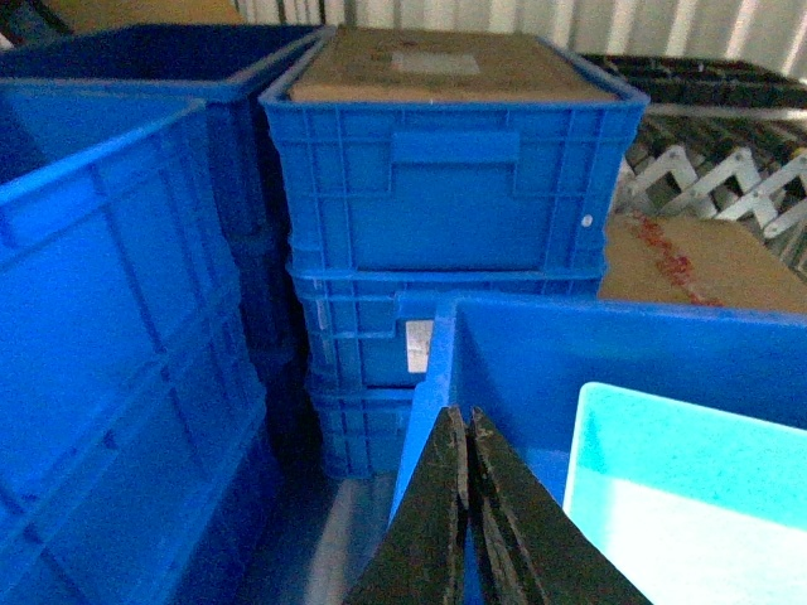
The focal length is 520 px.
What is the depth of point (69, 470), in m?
0.304
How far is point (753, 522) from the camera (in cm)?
43.2
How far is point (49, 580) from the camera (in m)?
0.297
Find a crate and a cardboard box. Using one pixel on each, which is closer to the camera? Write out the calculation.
Crate: at (399, 185), depth ≈ 45.1 cm
Cardboard box: at (366, 63), depth ≈ 54.8 cm
Comparison: 45.1 < 54.8
Closer to the camera: crate
